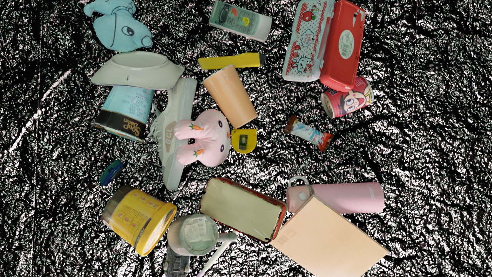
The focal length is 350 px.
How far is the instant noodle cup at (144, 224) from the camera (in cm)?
73.4
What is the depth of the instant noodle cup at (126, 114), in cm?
74.2
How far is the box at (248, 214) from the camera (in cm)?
72.9
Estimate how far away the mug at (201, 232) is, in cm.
72.2
